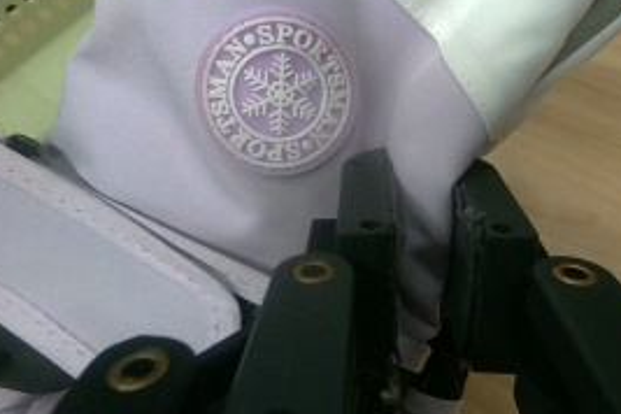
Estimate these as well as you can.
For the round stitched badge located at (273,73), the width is 0.028 m.
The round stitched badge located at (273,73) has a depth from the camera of 0.092 m.
